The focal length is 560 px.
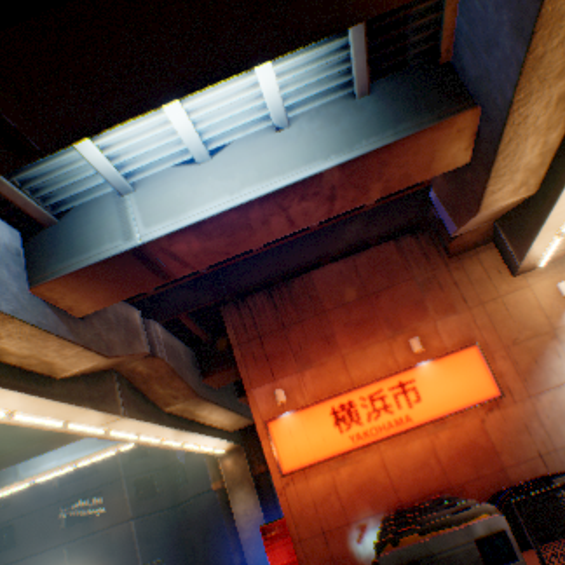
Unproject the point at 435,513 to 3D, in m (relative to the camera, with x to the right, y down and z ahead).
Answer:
(2.74, 4.15, 10.24)

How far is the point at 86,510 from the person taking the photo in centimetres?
4288

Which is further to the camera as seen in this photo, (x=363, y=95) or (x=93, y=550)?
(x=93, y=550)

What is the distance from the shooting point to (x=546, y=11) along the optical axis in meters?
7.60

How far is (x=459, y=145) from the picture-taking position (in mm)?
11864

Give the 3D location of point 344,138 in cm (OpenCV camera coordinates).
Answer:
(123, -288, 1110)

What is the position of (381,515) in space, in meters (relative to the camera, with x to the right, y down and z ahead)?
(2.73, 6.47, 15.80)

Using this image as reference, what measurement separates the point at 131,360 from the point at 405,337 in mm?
8407

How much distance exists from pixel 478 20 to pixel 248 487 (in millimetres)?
25784

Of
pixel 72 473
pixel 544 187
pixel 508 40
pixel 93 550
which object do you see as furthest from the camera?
pixel 72 473

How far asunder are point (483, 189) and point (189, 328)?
40.5 feet

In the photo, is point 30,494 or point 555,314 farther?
point 30,494

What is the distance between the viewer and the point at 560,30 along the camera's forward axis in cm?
808

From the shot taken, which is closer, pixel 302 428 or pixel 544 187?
pixel 544 187

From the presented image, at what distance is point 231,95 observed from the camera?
10523 millimetres

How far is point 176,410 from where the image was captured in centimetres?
2129

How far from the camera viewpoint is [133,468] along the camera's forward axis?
142 feet

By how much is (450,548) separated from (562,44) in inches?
301

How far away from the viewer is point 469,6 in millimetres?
9424

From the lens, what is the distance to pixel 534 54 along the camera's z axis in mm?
8398

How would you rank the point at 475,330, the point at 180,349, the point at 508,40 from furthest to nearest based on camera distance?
the point at 180,349
the point at 475,330
the point at 508,40

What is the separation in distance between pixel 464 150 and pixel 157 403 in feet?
44.7

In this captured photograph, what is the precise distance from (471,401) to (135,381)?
10561mm
